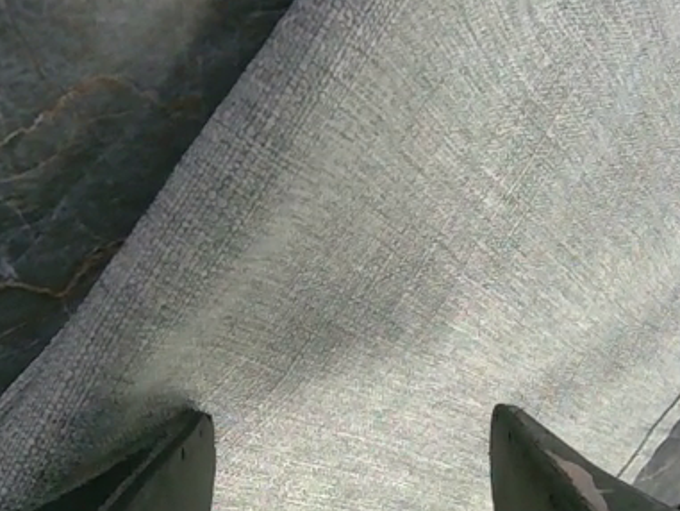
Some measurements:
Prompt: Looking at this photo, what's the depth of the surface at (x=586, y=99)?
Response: 16.6 centimetres

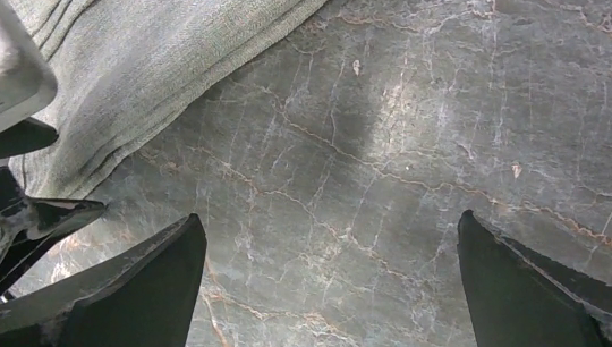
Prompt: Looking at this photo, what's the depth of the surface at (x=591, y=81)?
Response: 15.3 centimetres

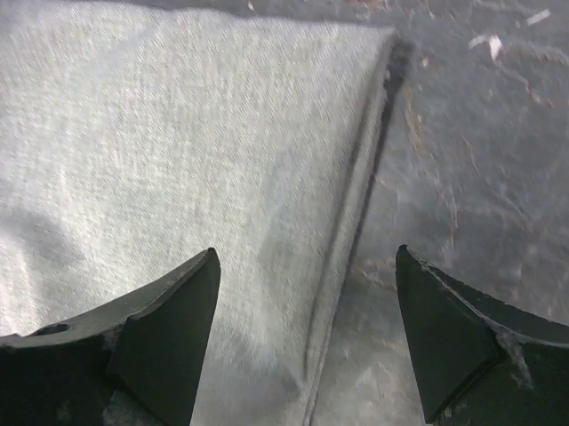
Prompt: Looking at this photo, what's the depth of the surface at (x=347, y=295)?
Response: 17.1 centimetres

